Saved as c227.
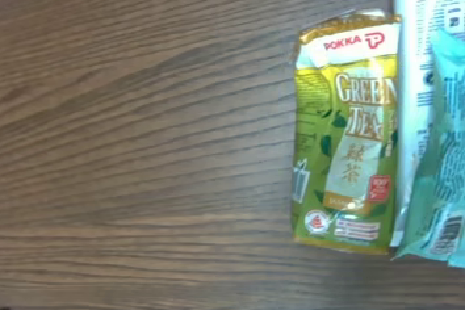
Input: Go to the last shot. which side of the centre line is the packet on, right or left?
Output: right
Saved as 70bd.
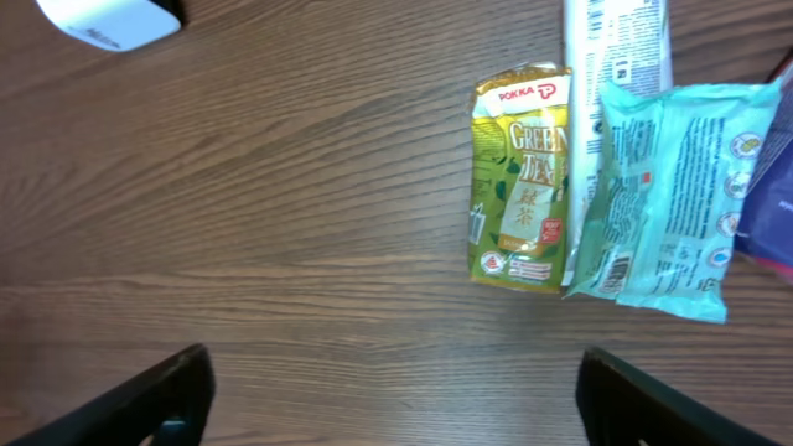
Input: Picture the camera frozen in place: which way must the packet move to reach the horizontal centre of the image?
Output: left
